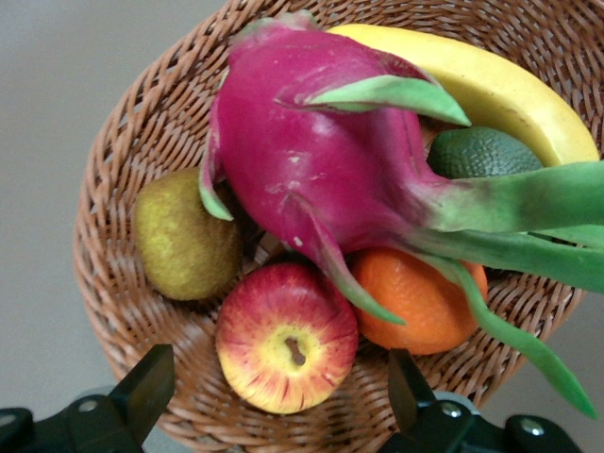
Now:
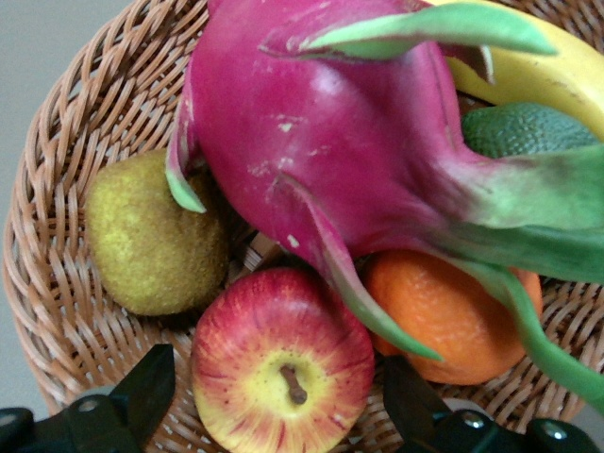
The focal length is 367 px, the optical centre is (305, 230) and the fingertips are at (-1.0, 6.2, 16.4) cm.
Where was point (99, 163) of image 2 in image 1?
[141, 179]
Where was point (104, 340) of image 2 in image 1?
[148, 319]
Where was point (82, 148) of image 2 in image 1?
[128, 168]
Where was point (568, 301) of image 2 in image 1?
[516, 287]
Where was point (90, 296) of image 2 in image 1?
[136, 285]
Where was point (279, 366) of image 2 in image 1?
[285, 337]
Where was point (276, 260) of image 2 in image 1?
[281, 255]
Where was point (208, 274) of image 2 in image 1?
[228, 267]
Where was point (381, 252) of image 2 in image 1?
[364, 249]
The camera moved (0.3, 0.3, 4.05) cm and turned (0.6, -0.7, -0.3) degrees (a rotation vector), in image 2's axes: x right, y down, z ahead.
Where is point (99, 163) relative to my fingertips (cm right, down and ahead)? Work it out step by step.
In image 1: (141, 179)
Lens distortion: small
Without the rotation = (141, 179) rotated by (-0.6, 0.7, 0.3) degrees = (147, 182)
Parallax in x = 147 − 99 = 48 px
Pixels from centre = 147 − 305 = -158 px
Depth = (focal length × move right − pixels from centre × move ahead) ÷ parallax = (367 × 0.3 − (-158) × 4.05) ÷ 48 = (110.1 − (-639.9)) ÷ 48 = 750 ÷ 48 = 15.6 cm
Right of the camera = (x − centre x) × depth ÷ focal length = (99 − 305) × 15.6 ÷ 367 = -8.8 cm
Down from the camera = (y − centre y) × depth ÷ focal length = (163 − 230) × 15.6 ÷ 367 = -2.8 cm
Offset = (right, down, depth) − fingertips = (-8.8, -2.8, 15.6) − (-1.0, 6.2, 16.4) = (-7.8, -9.0, -0.8) cm
Between the fingers? no
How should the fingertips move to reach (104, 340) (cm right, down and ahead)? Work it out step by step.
In image 1: (148, 319)
Lens distortion: small
Without the rotation = (148, 319) rotated by (-0.6, 0.7, 0.3) degrees = (152, 322)
Parallax in x = 152 − 104 = 48 px
Pixels from centre = 152 − 305 = -153 px
Depth = (focal length × move right − pixels from centre × move ahead) ÷ parallax = (367 × 0.3 − (-153) × 4.05) ÷ 48 = (110.1 − (-619.65)) ÷ 48 = 729.75 ÷ 48 = 15.2 cm
Right of the camera = (x − centre x) × depth ÷ focal length = (104 − 305) × 15.2 ÷ 367 = -8.3 cm
Down from the camera = (y − centre y) × depth ÷ focal length = (340 − 230) × 15.2 ÷ 367 = 4.6 cm
Offset = (right, down, depth) − fingertips = (-8.3, 4.6, 15.2) − (-1.0, 6.2, 16.4) = (-7.3, -1.6, -1.2) cm
Between the fingers? no
